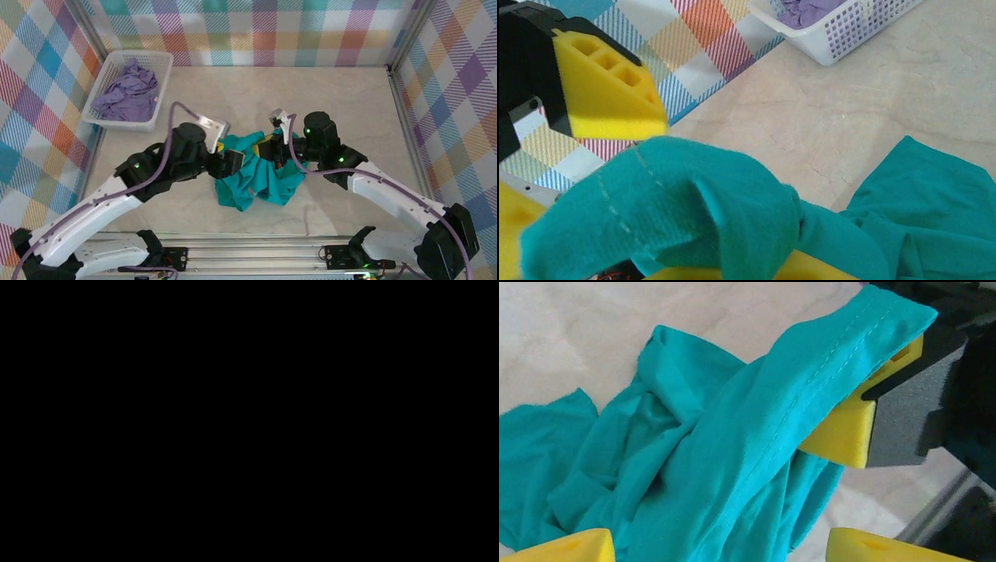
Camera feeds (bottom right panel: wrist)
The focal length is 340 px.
Query: For alignment with the t-shirt at (825, 367), what lateral step should the arm take? Tell me briefly.
Result: Looks like 0.029 meters to the right.
Query: What's the approach distance from the fingertips to the t-shirt at (825, 367)? Tell me briefly.
Result: Roughly 0.022 meters.
